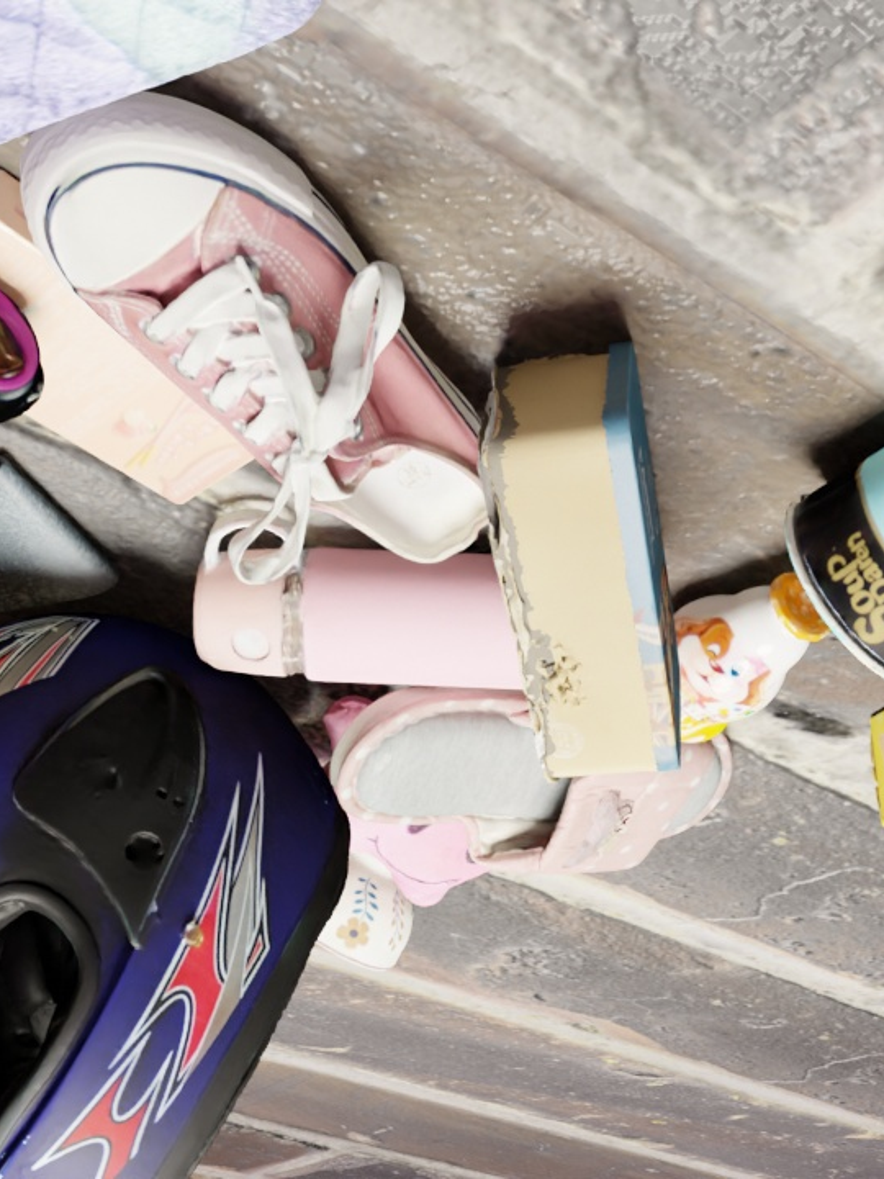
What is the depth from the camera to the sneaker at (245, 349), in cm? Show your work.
Edges: (130, 95), (421, 563)
Actual size across the line of sight ≈ 20.2 cm
Apparent size = √((421 − 130)² + (563 − 95)²) = 551 px
Focal length ≈ 1500 px
Depth = focal length × actual size ÷ apparent size = 1500 × 20.2 ÷ 551 = 55.0 cm
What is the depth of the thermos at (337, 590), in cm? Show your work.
Edges: (194, 584), (513, 629)
Actual size across the line of sight ≈ 15.4 cm
Apparent size = √((513 − 194)² + (629 − 584)²) = 322 px
Depth = focal length × actual size ÷ apparent size = 1500 × 15.4 ÷ 322 = 71.7 cm
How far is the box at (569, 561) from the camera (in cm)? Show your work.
Edges: (552, 357), (607, 773)
Actual size across the line of sight ≈ 17.2 cm
Apparent size = √((607 − 552)² + (773 − 357)²) = 420 px
Depth = focal length × actual size ÷ apparent size = 1500 × 17.2 ÷ 420 = 61.4 cm
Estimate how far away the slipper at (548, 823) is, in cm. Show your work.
Edges: (331, 778), (731, 778)
Actual size across the line of sight ≈ 21.3 cm
Apparent size = 731 − 331 = 400 px
Depth = focal length × actual size ÷ apparent size = 1500 × 21.3 ÷ 400 = 79.9 cm
